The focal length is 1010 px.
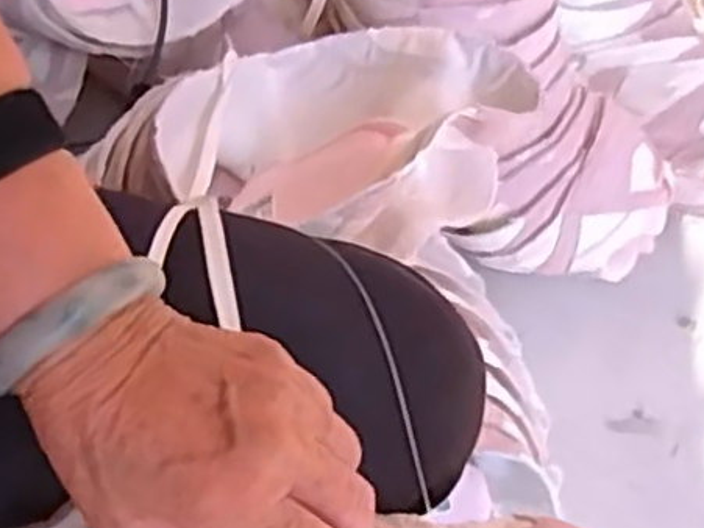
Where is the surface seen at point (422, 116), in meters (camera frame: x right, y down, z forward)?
(0.035, -0.077, 0.543)

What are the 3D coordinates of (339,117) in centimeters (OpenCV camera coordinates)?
(-0.9, -8.2, 57.4)

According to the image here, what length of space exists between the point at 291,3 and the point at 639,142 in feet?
0.90

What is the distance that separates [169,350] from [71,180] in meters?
0.06

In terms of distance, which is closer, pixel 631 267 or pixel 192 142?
pixel 192 142

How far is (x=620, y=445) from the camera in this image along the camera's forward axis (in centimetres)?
80.0

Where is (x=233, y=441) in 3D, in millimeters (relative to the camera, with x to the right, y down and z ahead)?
(-35, 52, 290)

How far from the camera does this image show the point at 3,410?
1.180 ft

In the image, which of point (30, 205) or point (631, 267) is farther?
point (631, 267)

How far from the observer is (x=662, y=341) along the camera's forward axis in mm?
836

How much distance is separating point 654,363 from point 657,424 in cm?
4.9

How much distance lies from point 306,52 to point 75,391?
0.34m

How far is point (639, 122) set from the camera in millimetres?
784

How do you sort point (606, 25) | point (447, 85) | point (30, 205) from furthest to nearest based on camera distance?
point (606, 25), point (447, 85), point (30, 205)

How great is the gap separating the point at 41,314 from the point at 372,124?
305mm

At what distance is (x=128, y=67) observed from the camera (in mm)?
693

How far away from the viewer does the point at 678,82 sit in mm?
779

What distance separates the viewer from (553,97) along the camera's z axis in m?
0.72

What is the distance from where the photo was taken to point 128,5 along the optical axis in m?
0.70

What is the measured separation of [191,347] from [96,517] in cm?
6.0

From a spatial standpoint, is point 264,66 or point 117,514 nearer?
point 117,514

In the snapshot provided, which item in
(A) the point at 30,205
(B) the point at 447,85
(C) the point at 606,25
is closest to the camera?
(A) the point at 30,205

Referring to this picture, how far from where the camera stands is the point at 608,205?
0.73m
